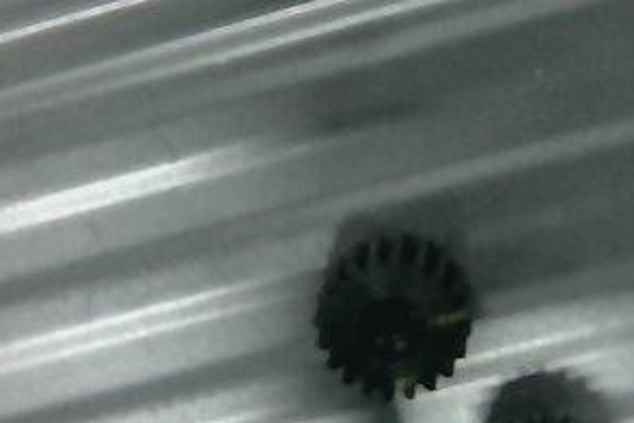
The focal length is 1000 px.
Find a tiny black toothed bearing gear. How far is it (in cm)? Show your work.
Location: (393, 318)
Endpoints: (393, 234), (393, 391)
Size in the image = 391 - 234 = 157 px
True size ≈ 2.1 cm
Distance from the camera = focal length × true size / size in the image = 1000 × 2.1 / 157 = 13.4 cm
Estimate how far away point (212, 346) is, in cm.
14.8
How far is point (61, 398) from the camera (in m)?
0.15
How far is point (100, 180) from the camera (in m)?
0.14
